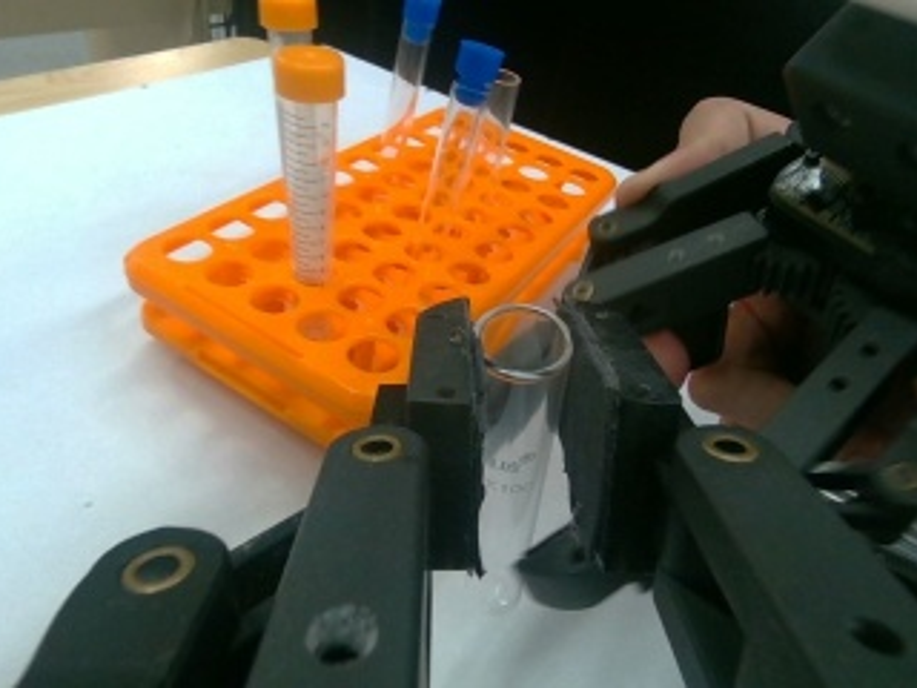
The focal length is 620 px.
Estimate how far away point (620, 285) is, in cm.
15.0
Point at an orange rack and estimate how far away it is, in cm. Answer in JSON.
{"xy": [302, 345], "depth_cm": 21.1}
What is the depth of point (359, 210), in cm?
28.3
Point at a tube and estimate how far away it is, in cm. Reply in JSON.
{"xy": [308, 64], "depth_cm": 18.3}
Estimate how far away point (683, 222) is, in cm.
16.8
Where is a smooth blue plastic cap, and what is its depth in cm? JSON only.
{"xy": [479, 58], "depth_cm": 22.2}
